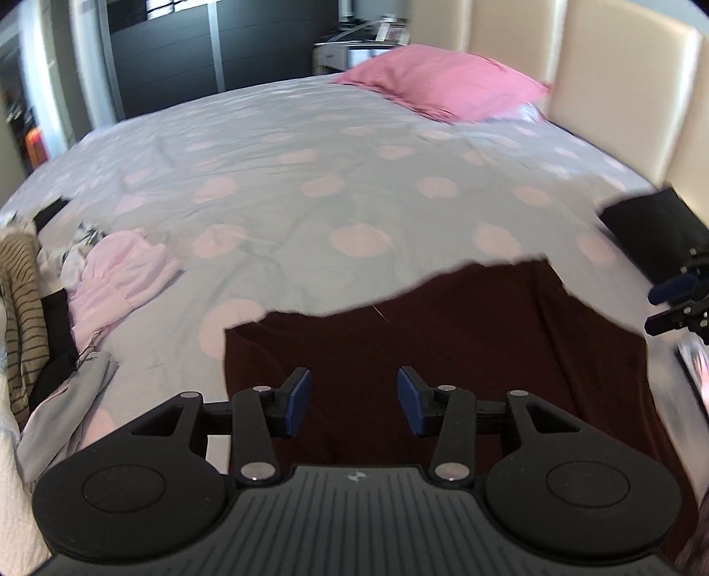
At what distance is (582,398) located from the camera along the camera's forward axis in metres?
0.225

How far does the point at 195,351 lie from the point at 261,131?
617 mm

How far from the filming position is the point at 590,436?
0.197 feet

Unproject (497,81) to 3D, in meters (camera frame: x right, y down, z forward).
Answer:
(0.403, -0.608, 0.738)

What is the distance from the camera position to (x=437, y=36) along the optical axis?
1.142 metres

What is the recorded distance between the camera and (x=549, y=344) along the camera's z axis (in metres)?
0.268

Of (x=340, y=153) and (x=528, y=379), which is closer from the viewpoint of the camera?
(x=528, y=379)

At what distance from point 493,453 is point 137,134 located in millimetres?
1228

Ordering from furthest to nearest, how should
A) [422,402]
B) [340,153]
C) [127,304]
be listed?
[340,153]
[127,304]
[422,402]

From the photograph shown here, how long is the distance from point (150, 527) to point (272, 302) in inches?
11.34

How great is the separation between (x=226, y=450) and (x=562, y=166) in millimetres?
793

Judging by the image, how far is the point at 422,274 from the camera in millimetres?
352

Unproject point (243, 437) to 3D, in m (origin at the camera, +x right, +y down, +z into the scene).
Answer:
(-0.027, 0.034, 0.070)

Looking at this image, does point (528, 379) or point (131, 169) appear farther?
point (131, 169)

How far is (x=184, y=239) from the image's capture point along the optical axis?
1.297 ft

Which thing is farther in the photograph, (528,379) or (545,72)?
(545,72)

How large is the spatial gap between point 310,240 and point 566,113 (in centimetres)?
99.3

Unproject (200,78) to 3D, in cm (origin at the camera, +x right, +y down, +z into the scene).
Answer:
(-105.8, -145.3, 169.4)

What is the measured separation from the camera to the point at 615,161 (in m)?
0.690

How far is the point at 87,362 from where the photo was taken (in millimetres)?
234

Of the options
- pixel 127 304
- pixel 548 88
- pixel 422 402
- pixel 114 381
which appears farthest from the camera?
pixel 548 88

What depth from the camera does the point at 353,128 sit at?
68.6cm

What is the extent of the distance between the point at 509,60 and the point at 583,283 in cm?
103.7
